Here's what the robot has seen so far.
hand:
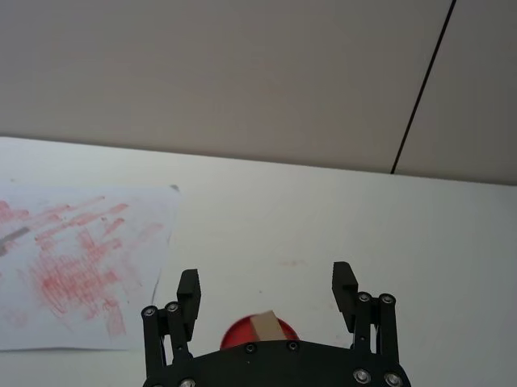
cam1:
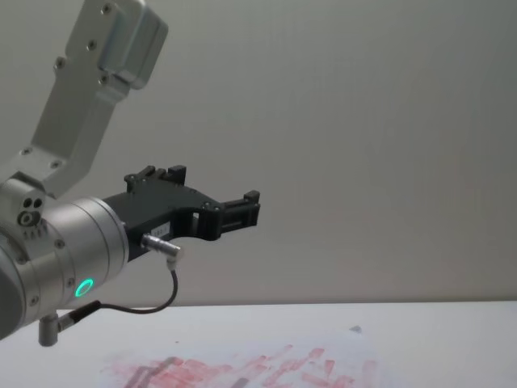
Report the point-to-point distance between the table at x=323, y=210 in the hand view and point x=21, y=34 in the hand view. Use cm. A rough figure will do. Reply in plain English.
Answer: It's about 43 cm.
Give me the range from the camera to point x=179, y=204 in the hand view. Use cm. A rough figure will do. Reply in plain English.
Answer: Somewhere near 38 cm.
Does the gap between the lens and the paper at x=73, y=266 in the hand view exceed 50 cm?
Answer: No
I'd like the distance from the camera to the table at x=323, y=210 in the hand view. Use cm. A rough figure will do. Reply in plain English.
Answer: Close to 38 cm.
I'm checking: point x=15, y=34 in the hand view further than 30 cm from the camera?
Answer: Yes
